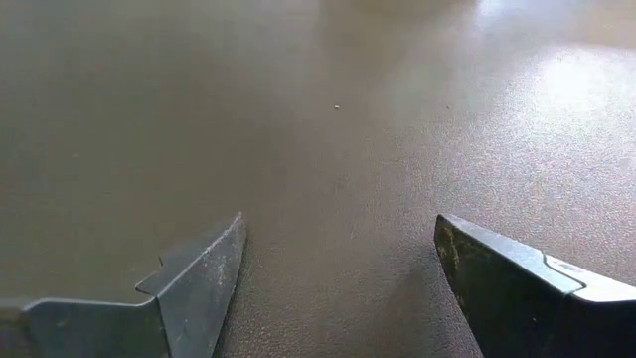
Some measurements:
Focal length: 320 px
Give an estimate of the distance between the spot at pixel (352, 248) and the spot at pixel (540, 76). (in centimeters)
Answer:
13.5 cm
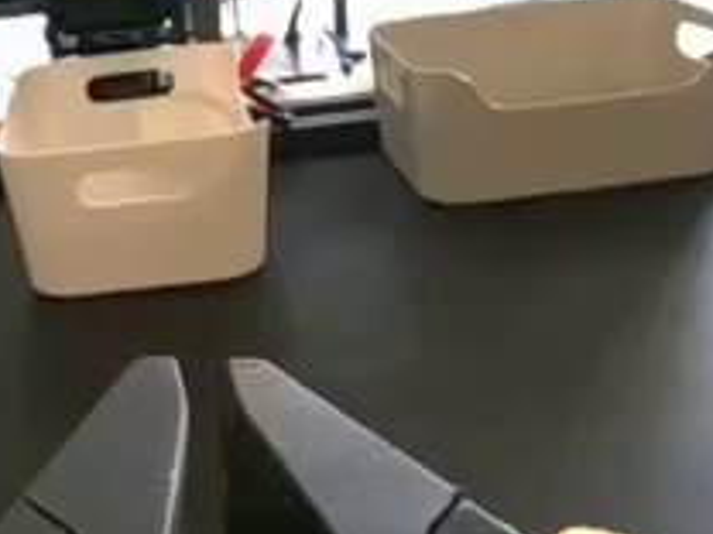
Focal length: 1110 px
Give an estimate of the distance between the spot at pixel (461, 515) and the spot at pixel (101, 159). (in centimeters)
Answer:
44.6 cm
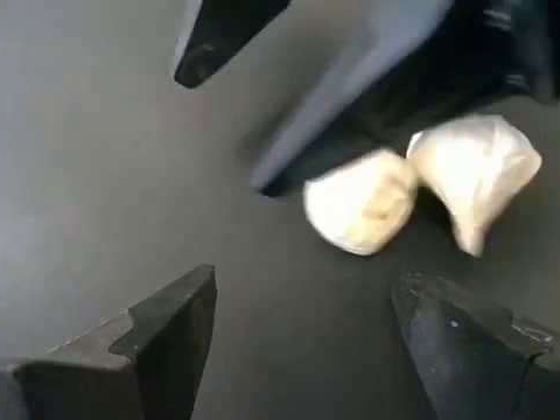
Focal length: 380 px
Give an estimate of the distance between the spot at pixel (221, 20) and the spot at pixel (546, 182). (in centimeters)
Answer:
13.4 cm
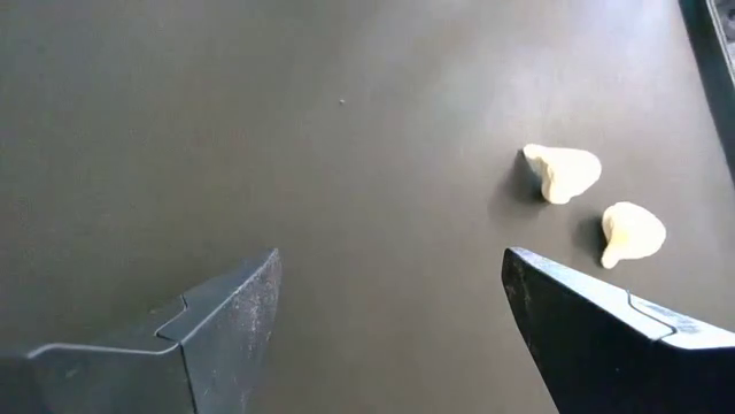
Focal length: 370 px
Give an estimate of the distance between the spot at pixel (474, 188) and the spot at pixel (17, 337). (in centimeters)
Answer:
18.1 cm
